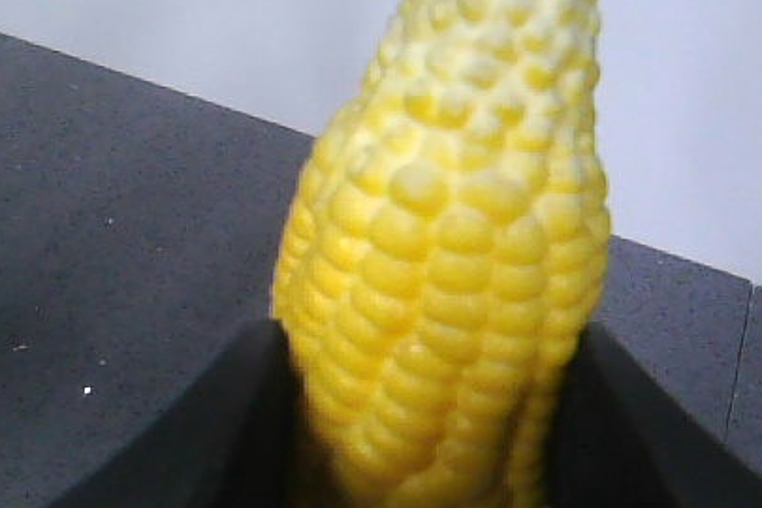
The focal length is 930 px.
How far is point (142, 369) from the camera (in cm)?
57.4
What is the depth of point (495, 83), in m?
0.097
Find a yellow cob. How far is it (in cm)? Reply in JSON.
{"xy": [441, 269], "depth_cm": 9.6}
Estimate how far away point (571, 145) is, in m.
0.099
